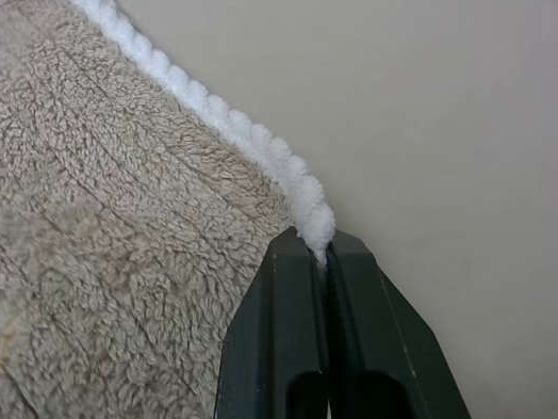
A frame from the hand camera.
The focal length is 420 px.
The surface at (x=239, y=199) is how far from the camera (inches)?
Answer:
4.0 in
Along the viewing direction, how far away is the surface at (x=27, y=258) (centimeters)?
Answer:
8.7 cm
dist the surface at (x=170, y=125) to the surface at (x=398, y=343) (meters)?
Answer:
0.076 m
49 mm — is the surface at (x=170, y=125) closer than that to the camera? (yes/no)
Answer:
No
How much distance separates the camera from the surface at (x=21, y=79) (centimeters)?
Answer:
10.7 cm
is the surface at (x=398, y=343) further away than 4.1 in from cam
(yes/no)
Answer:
No
